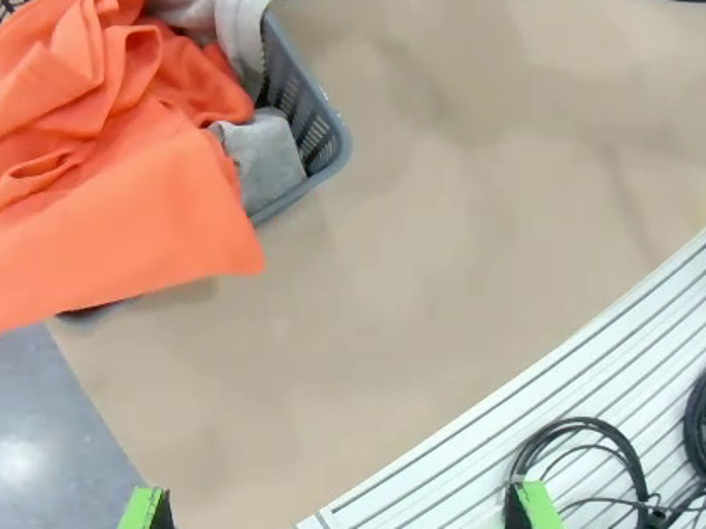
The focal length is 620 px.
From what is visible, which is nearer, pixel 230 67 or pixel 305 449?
pixel 230 67

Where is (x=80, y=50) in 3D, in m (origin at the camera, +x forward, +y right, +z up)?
(0.332, -0.162, 0.132)

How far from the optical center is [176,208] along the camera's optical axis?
31.8cm

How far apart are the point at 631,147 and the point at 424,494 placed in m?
0.438

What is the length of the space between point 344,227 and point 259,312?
10.0cm

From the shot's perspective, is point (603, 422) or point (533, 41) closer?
point (533, 41)

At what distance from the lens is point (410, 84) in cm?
53.5

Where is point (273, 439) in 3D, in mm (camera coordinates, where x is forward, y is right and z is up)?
(497, -66, -146)

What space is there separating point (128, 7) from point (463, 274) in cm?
34.9

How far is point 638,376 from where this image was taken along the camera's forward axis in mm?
718

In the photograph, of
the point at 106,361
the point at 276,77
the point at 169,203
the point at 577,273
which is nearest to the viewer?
the point at 169,203

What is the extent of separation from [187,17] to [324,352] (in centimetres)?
28.8

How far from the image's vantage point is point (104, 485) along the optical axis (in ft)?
4.175

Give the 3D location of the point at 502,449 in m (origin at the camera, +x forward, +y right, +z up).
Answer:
(0.680, 0.176, -0.213)

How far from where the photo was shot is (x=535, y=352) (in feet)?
1.775

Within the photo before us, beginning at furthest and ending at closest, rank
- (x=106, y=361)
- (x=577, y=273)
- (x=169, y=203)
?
(x=577, y=273)
(x=106, y=361)
(x=169, y=203)

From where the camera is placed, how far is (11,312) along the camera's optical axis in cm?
30.7

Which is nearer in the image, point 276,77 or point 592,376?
point 276,77

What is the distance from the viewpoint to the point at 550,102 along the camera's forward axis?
0.558 metres

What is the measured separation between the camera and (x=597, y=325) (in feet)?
2.330

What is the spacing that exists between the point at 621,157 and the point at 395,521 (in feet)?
1.514

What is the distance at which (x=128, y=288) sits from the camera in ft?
1.072

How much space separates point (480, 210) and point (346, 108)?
0.148 metres
